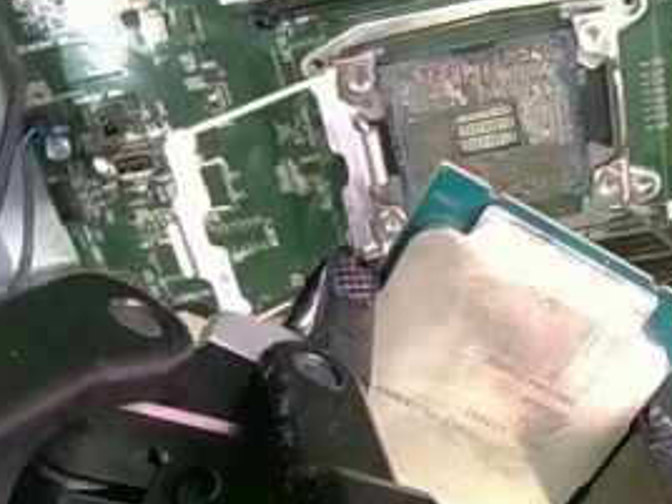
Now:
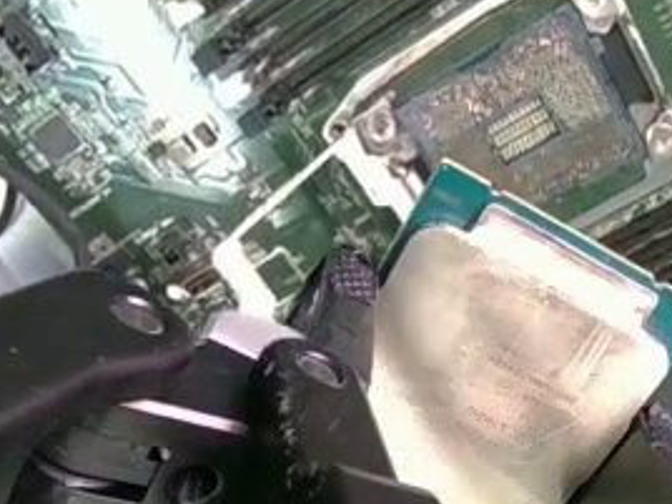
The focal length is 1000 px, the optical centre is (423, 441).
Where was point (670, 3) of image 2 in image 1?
[655, 65]
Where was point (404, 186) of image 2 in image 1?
[363, 143]
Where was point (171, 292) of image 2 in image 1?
[94, 163]
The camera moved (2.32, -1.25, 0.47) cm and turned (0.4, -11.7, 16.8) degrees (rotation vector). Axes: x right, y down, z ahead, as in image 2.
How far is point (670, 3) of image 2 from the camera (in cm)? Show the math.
In image 1: (655, 65)
Lens distortion: small
Corrected for the turn = (655, 65) rotated by (-0.4, 11.7, -16.8) degrees = (751, -34)
Disparity in x = 751 − 670 = 81 px
Pixels from centre = 751 − 423 = 328 px
Depth = (focal length × move right − pixels from centre × move ahead) / disparity = (1000 × 2.32 − 328 × 0.47) / 81 = (2320 − 154.16) / 81 = 2165.84 / 81 = 26.7 cm
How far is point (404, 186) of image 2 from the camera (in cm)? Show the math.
In image 1: (363, 143)
Lens distortion: small
Corrected for the turn = (363, 143) rotated by (-0.4, 11.7, -16.8) degrees = (482, 151)
Disparity in x = 482 − 404 = 78 px
Pixels from centre = 482 − 423 = 59 px
Depth = (focal length × move right − pixels from centre × move ahead) / disparity = (1000 × 2.32 − 59 × 0.47) / 78 = (2320 − 27.73) / 78 = 2292.27 / 78 = 29.4 cm
